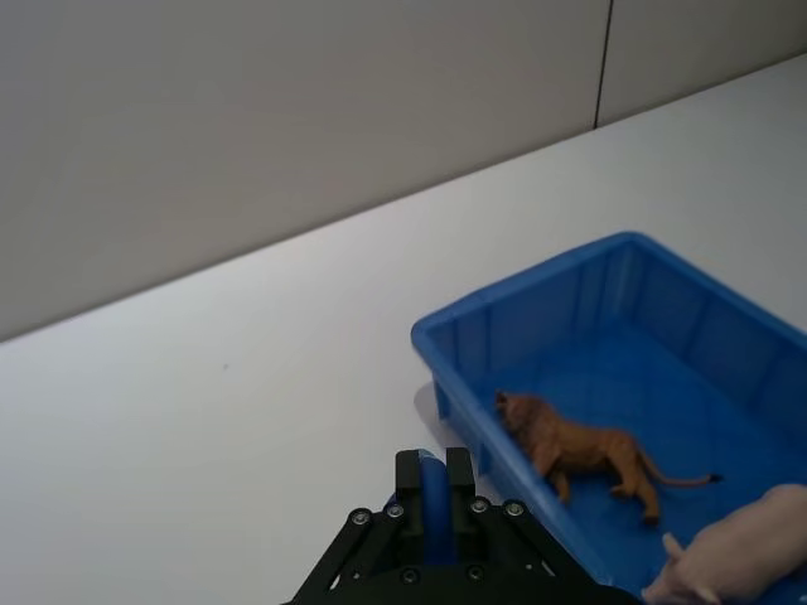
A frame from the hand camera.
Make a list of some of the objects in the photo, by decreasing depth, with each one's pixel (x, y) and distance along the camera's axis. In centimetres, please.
blue plastic bin: [619, 329], 36.1 cm
brown lion figurine: [557, 448], 26.5 cm
pink pig figurine: [737, 557], 20.0 cm

